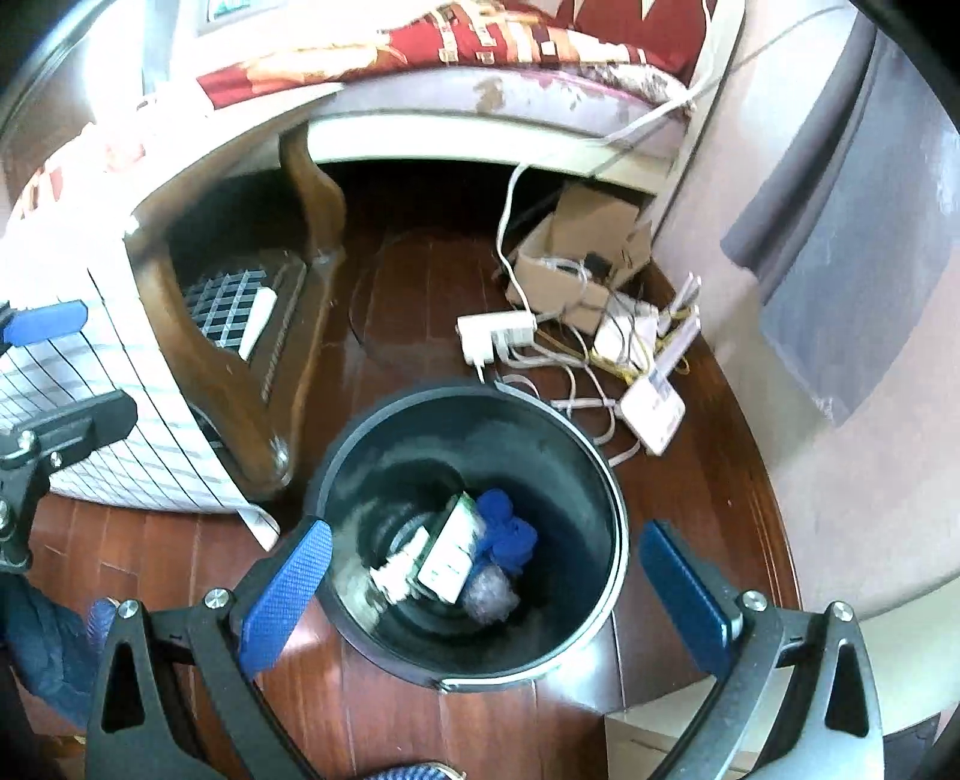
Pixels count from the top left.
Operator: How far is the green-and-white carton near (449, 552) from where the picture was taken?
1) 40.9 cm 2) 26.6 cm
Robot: 1
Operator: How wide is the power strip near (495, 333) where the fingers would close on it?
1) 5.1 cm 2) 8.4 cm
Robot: 2
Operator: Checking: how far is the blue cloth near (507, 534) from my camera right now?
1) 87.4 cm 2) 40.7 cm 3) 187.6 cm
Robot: 2
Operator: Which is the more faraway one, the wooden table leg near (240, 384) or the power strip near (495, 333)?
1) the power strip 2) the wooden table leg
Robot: 1
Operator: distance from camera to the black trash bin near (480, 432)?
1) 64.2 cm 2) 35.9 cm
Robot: 2
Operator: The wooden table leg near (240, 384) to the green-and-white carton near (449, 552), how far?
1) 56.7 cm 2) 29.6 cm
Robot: 2
